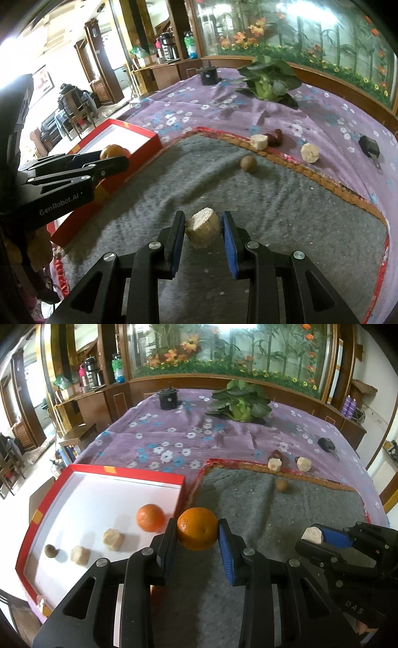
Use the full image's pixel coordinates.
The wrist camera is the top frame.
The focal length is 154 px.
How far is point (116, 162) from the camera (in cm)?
13.8
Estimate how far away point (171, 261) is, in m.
0.069
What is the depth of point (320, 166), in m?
0.173
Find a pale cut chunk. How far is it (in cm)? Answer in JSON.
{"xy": [203, 231], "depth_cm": 10.3}
